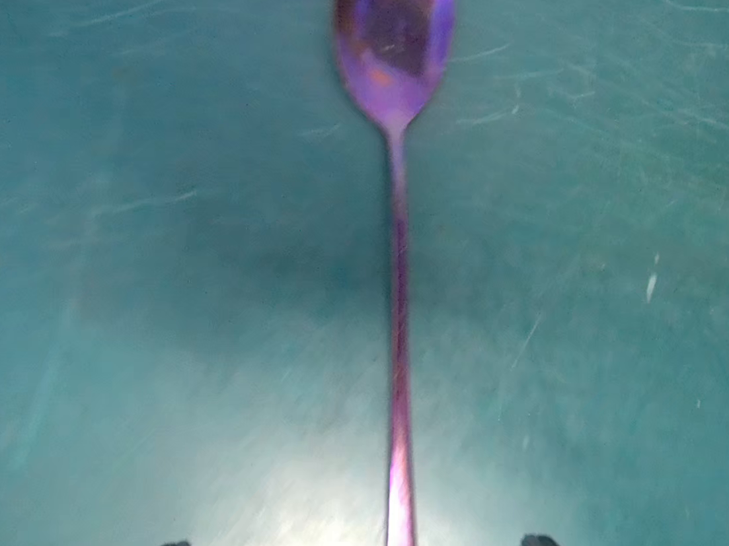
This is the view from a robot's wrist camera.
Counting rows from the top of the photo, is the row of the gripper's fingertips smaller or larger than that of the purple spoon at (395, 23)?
larger
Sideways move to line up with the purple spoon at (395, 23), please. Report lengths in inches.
right: 0.5
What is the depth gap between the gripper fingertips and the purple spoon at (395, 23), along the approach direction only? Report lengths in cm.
10.8
